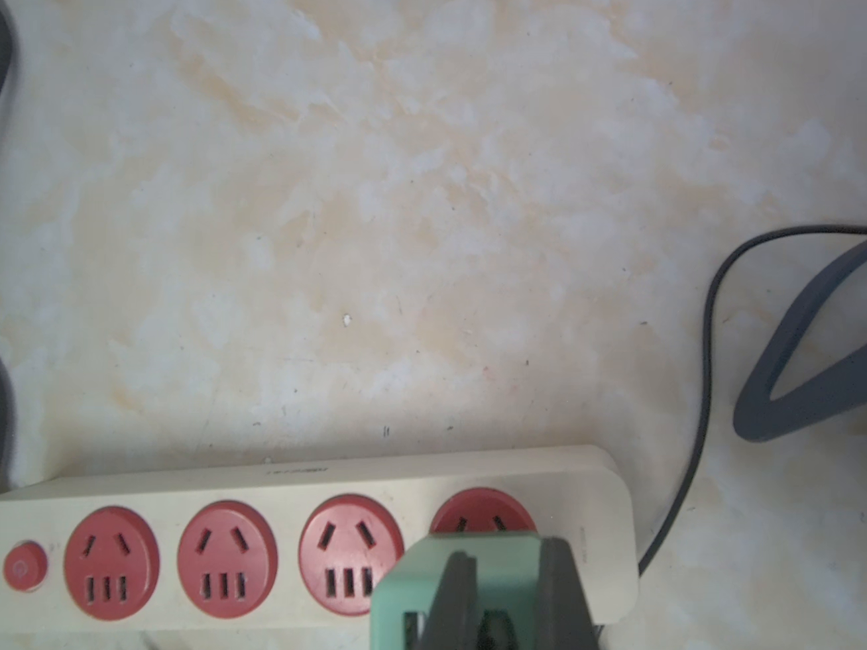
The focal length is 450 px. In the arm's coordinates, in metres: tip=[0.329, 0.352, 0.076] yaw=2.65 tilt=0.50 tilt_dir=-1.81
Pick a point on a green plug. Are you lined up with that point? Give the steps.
Green plug: pixel (400, 597)
Spot straight below the gripper: (499, 493)
Error right in the picture ≈ -0.015 m
Error up in the picture ≈ -0.004 m
Picture right, in the arm's axes = (cos(yaw), sin(yaw)) = (cos(2.65), sin(2.65)) = (-0.882, 0.472)
Picture up, in the arm's axes = (-sin(yaw), cos(yaw)) = (-0.472, -0.882)
Move = error right × picture right + error up × picture up = -0.015 × (-0.882, 0.472) + (-0.004) × (-0.472, -0.882) = (0.015, -0.004) m
Goal = tip + move = (0.329, 0.352) + (0.015, -0.004) = (0.344, 0.348) m
Distance to move = √(0.015² + (-0.004)²) = 0.016 m
Lined up (within 0.02 m)? 0.016 < 0.02, so yes
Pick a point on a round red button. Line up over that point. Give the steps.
Round red button: pixel (24, 566)
Spot straight below the gripper: (499, 493)
Error right in the picture ≈ -0.162 m
Error up in the picture ≈ -0.032 m
Picture right, in the arm's axes = (cos(yaw), sin(yaw)) = (cos(2.65), sin(2.65)) = (-0.882, 0.472)
Picture up, in the arm's axes = (-sin(yaw), cos(yaw)) = (-0.472, -0.882)
Move = error right × picture right + error up × picture up = -0.162 × (-0.882, 0.472) + (-0.032) × (-0.472, -0.882) = (0.158, -0.048) m
Goal = tip + move = (0.329, 0.352) + (0.158, -0.048) = (0.487, 0.304) m
Distance to move = √(0.158² + (-0.048)²) = 0.165 m
Lined up already (within 0.02 m)? 0.165 ≥ 0.02, so no
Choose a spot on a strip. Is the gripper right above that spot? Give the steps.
Strip: pixel (290, 482)
Spot straight below the gripper: (499, 493)
Error right in the picture ≈ -0.069 m
Error up in the picture ≈ -0.003 m
Picture right, in the arm's axes = (cos(yaw), sin(yaw)) = (cos(2.65), sin(2.65)) = (-0.882, 0.472)
Picture up, in the arm's axes = (-sin(yaw), cos(yaw)) = (-0.472, -0.882)
Move = error right × picture right + error up × picture up = -0.069 × (-0.882, 0.472) + (-0.003) × (-0.472, -0.882) = (0.062, -0.030) m
Goal = tip + move = (0.329, 0.352) + (0.062, -0.030) = (0.391, 0.322) m
Distance to move = √(0.062² + (-0.030)²) = 0.069 m
Lined up (within 0.02 m)? 0.069 ≥ 0.02, so no
